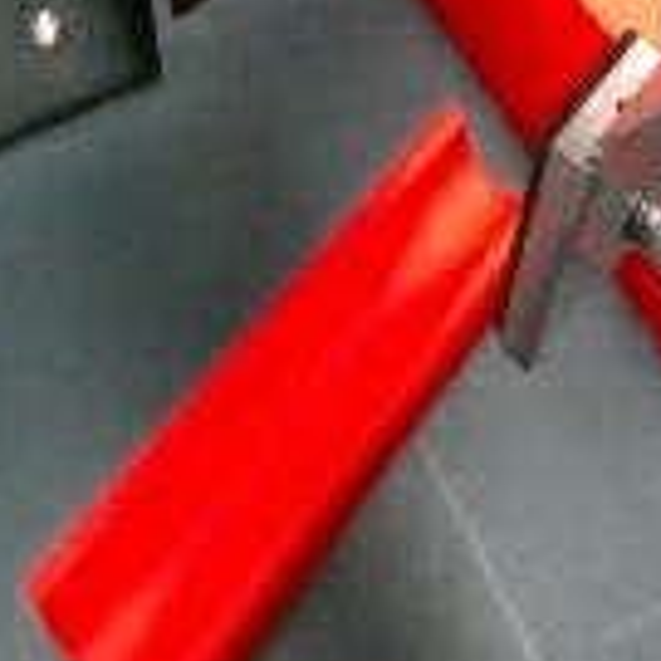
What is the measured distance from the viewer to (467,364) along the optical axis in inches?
8.47

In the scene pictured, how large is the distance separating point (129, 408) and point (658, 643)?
0.139m

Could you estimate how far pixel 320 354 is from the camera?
199 mm

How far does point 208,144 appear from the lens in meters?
0.245

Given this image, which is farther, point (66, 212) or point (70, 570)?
point (66, 212)

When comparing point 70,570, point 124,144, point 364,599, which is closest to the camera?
point 70,570

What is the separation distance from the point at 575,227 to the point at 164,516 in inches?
4.24

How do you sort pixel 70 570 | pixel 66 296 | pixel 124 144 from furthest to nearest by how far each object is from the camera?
pixel 124 144
pixel 66 296
pixel 70 570

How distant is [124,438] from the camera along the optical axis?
0.202 m

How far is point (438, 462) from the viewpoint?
0.665 ft

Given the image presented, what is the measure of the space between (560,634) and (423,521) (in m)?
0.038

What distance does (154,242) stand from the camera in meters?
0.228

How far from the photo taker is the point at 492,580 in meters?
0.191

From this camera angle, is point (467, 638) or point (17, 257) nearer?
point (467, 638)

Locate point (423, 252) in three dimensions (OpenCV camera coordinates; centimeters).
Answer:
(2.6, -1.7, 21.4)

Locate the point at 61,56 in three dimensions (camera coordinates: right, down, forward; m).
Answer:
(-0.090, -0.069, 0.249)

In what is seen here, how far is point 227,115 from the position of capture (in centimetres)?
25.1

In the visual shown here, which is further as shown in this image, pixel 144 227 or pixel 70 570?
pixel 144 227

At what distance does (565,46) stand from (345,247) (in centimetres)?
7.9

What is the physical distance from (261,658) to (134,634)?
0.030 metres

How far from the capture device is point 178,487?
17.9cm

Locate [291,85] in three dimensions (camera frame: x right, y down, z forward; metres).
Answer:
(-0.013, -0.063, 0.257)

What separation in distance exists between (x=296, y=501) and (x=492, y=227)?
0.084m
